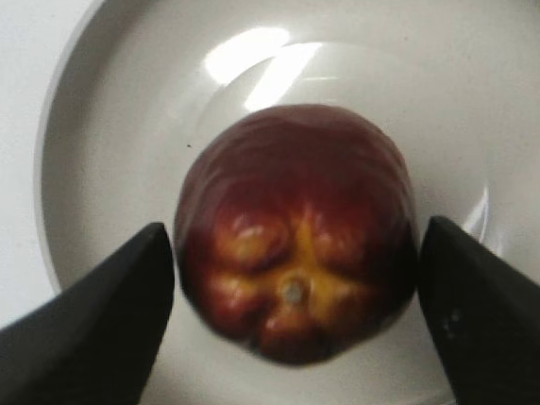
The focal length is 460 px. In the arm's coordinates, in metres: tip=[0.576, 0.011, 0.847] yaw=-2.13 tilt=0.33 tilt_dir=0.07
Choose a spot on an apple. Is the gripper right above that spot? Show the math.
Apple: pixel (295, 226)
Spot straight below the gripper: (297, 258)
Error right in the image ≈ 0.004 m
Error up in the image ≈ 0.016 m
Image right, in the arm's axes = (cos(yaw), sin(yaw)) = (cos(-2.13), sin(-2.13)) = (-0.531, -0.848)
Image up, in the arm's axes = (-sin(yaw), cos(yaw)) = (0.848, -0.531)
Move = error right × image right + error up × image up = 0.004 × (-0.531, -0.848) + 0.016 × (0.848, -0.531) = (0.011, -0.012) m
Target = tip + move = (0.576, 0.011) + (0.011, -0.012) = (0.587, -0.001) m
Length of the move = √(0.011² + (-0.012)²) = 0.016 m
Lined up (within 0.02 m)? 0.016 < 0.02, so yes
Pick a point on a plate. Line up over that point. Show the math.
Plate: pixel (466, 51)
Spot straight below the gripper: (297, 258)
Error right in the image ≈ 0.050 m
Error up in the image ≈ 0.056 m
Image right, in the arm's axes = (cos(yaw), sin(yaw)) = (cos(-2.13), sin(-2.13)) = (-0.531, -0.848)
Image up, in the arm's axes = (-sin(yaw), cos(yaw)) = (0.848, -0.531)
Move = error right × image right + error up × image up = 0.050 × (-0.531, -0.848) + 0.056 × (0.848, -0.531) = (0.021, -0.072) m
Target = tip + move = (0.576, 0.011) + (0.021, -0.072) = (0.597, -0.061) m
Length of the move = √(0.021² + (-0.072)²) = 0.075 m
Lined up before the move (within 0.02 m)? 0.075 ≥ 0.02, so no
